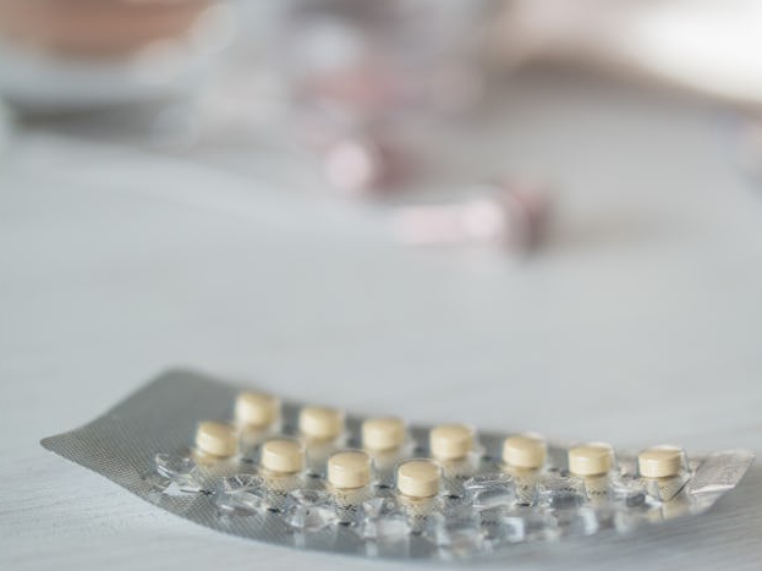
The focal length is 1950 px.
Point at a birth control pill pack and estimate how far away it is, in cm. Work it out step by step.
Pixel: (379, 473)
Opposite edges: (42, 444), (732, 488)
Apparent span = √((732 - 42)² + (488 - 444)²) = 691 px
Physical span ≈ 9.8 cm
Distance from the camera = focal length · physical span / apparent span = 1950 · 9.8 / 691 = 27.7 cm
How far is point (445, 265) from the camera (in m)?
0.372
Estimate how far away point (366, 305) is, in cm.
35.2
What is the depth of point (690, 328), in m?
0.344
